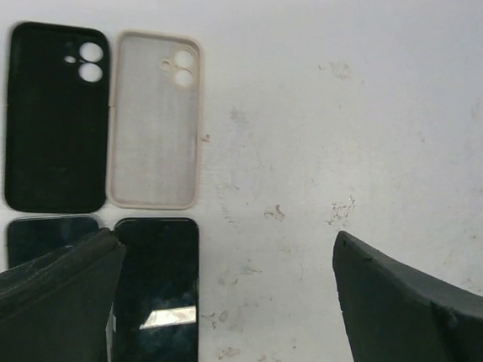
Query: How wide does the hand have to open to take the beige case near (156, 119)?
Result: Approximately 76 mm.
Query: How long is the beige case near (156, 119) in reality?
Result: Approximately 155 mm.
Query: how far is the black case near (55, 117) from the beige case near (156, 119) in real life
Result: Approximately 81 mm.
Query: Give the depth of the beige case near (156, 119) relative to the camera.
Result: Approximately 318 mm.
